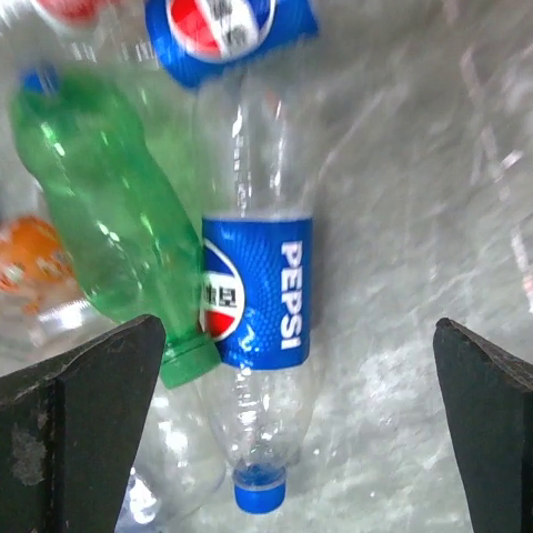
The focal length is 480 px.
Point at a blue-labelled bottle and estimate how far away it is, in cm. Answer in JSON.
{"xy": [260, 389], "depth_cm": 30.0}
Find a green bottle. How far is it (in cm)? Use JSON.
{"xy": [119, 217], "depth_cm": 23.8}
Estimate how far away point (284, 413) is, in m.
0.300
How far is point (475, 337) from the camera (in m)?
0.122
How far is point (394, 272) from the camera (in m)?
0.278
